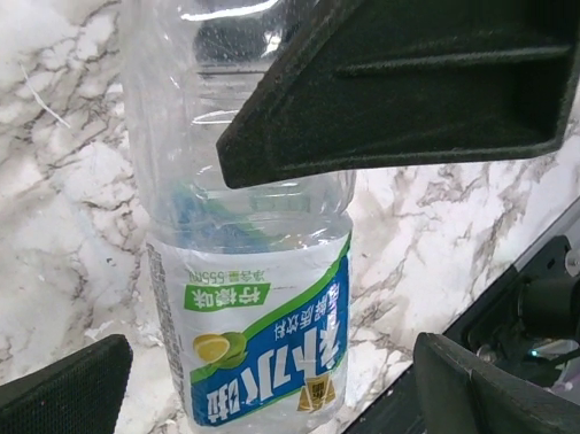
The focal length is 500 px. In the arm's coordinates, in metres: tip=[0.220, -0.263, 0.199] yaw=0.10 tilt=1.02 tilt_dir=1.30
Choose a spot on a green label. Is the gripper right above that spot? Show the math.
Green label: at (207, 297)
Spot straight below the gripper: (259, 342)
Error right in the image ≈ -0.018 m
Error up in the image ≈ 0.014 m
Image right, in the arm's axes = (cos(yaw), sin(yaw)) = (cos(0.10), sin(0.10)) = (0.995, 0.100)
Image up, in the arm's axes = (-sin(yaw), cos(yaw)) = (-0.100, 0.995)
Move = error right · image right + error up · image up = -0.018 · (0.995, 0.100) + 0.014 · (-0.100, 0.995) = (-0.019, 0.012) m
Target = tip + move = (0.220, -0.263) + (-0.019, 0.012) = (0.201, -0.251) m
Length of the move = √((-0.019)² + 0.012²) = 0.022 m
Lined up (within 0.02 m)? 0.022 ≥ 0.02, so no
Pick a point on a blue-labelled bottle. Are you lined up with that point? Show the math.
Blue-labelled bottle: at (248, 246)
Spot straight below the gripper: (259, 342)
Error right in the image ≈ -0.010 m
Error up in the image ≈ 0.028 m
Image right, in the arm's axes = (cos(yaw), sin(yaw)) = (cos(0.10), sin(0.10)) = (0.995, 0.100)
Image up, in the arm's axes = (-sin(yaw), cos(yaw)) = (-0.100, 0.995)
Move = error right · image right + error up · image up = -0.010 · (0.995, 0.100) + 0.028 · (-0.100, 0.995) = (-0.013, 0.027) m
Target = tip + move = (0.220, -0.263) + (-0.013, 0.027) = (0.207, -0.236) m
Length of the move = √((-0.013)² + 0.027²) = 0.030 m
Lined up (within 0.02 m)? 0.030 ≥ 0.02, so no
